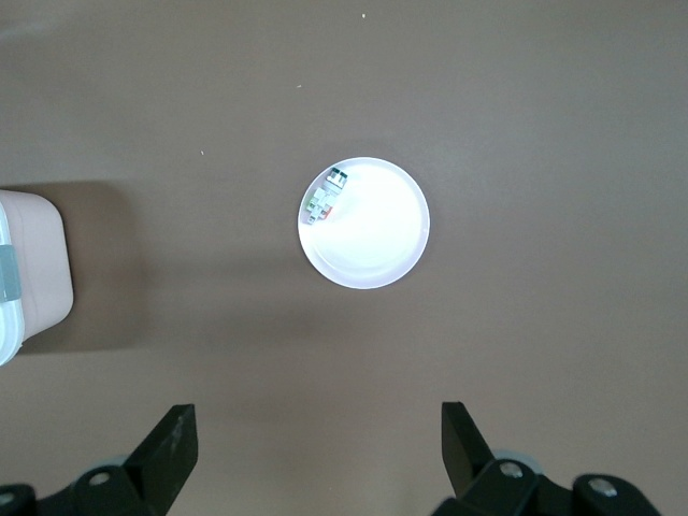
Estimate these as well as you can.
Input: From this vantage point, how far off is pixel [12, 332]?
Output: 483mm
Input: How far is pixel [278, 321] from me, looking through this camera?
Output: 623mm
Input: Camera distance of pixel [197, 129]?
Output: 592mm
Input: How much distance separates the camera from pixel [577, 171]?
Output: 581mm
